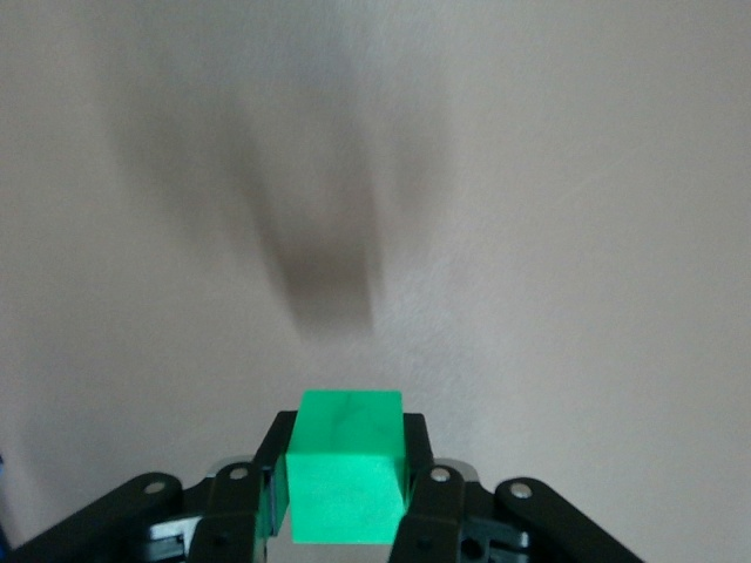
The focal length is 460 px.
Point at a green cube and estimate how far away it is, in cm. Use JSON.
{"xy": [347, 452], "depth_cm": 12.6}
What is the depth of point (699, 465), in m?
0.252
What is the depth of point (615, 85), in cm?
18.8
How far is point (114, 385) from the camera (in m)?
0.229
